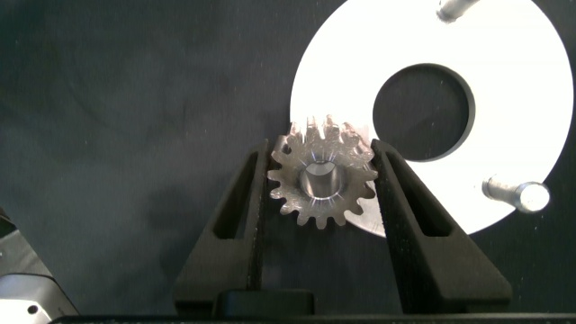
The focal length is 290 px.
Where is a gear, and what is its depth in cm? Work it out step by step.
Position in the image: (335, 171)
Edge pixels: (271, 179), (370, 165)
Span in the image = √((370 - 271)² + (179 - 165)²) = 100 px
True span ≈ 3.7 cm
Distance from the camera = focal length × true span / span in the image = 290 × 3.7 / 100 = 10.7 cm
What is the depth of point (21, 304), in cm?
26.0
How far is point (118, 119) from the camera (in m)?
0.18
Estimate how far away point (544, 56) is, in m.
0.14
